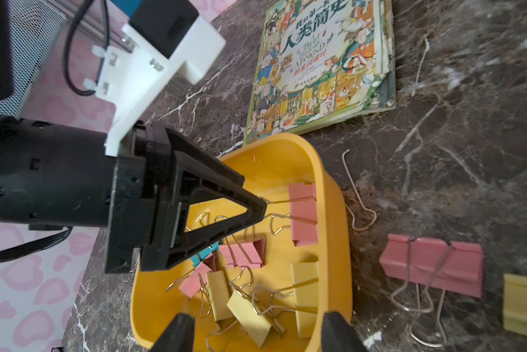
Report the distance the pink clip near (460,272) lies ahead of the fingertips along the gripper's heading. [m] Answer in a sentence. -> Looking down the gripper's axis, the fingertips are behind the pink clip near (460,272) by 0.046 meters.
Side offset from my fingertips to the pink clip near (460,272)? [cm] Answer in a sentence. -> Lining my fingers up with the pink clip near (460,272) takes a sideways move of 11.5 centimeters to the right.
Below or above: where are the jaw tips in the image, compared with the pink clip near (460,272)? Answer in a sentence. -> In the image, the jaw tips are below the pink clip near (460,272).
